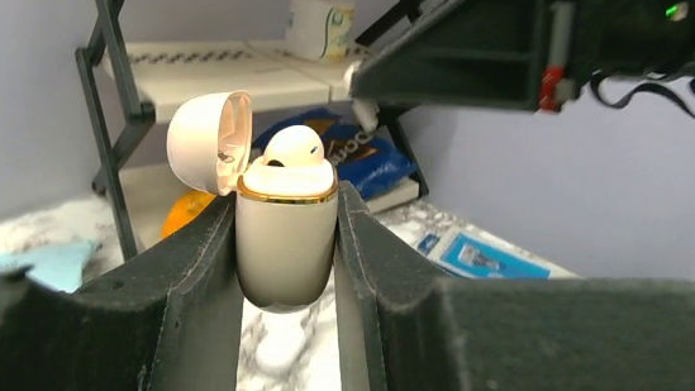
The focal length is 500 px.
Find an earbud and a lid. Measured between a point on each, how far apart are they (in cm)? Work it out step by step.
Earbud: pixel (296, 147), depth ≈ 12.8 cm
Lid: pixel (209, 141), depth ≈ 11.3 cm
Offset in the image plane ≈ 2.0 cm
Depth offset = 12.8 - 11.3 = 1.5 cm
Straight-line distance = √(offset in the image plane² + depth offset²) = √(2.0² + 1.5²) = 2.5 cm
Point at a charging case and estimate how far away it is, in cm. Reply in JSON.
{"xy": [285, 204], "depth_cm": 10.5}
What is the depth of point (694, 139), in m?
0.652
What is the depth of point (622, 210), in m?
0.724
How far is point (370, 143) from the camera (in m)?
0.842
